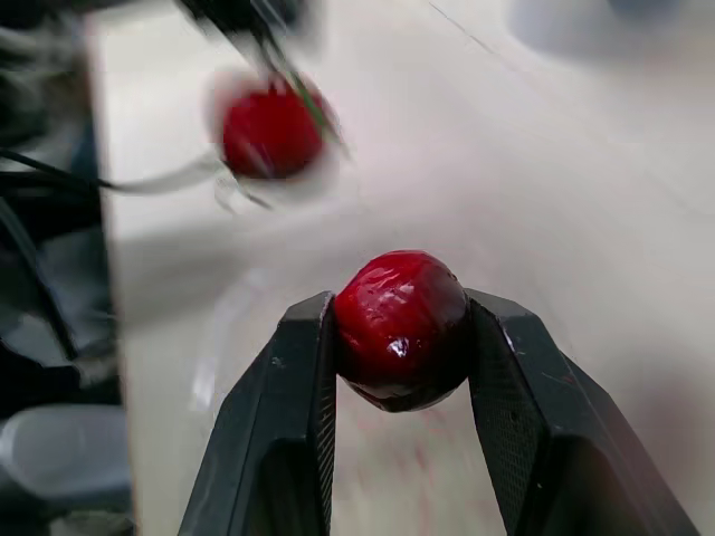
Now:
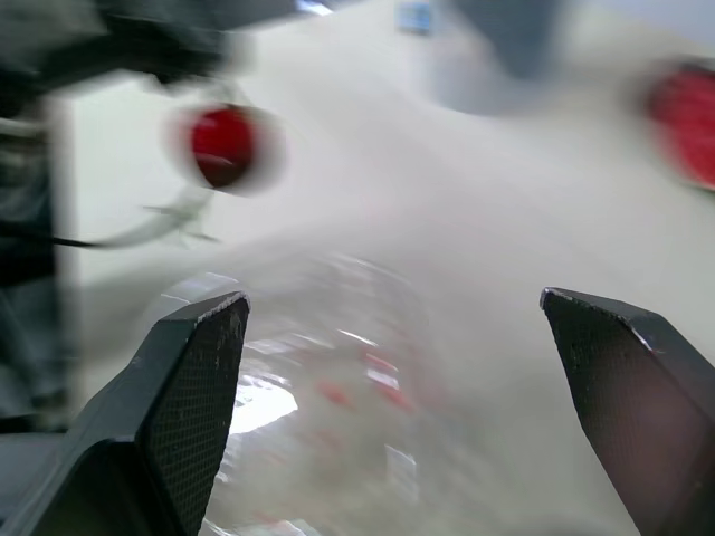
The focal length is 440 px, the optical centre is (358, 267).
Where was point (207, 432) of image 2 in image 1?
on the gripper
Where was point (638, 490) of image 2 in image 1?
on the gripper
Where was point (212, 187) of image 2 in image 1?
moved
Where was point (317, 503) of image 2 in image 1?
out of view
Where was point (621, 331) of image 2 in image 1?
on the gripper
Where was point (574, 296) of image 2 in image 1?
on the gripper
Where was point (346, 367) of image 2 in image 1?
hidden
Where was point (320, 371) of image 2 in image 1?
hidden
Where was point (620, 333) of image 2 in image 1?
on the gripper
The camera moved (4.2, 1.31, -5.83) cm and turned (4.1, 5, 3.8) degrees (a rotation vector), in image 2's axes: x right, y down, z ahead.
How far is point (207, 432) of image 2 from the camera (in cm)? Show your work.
Same point in image 1: it moves with the camera, so can't triangulate
Depth ≈ 7.3 cm
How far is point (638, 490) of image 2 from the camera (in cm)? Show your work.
Same point in image 1: it moves with the camera, so can't triangulate
Depth ≈ 6.9 cm
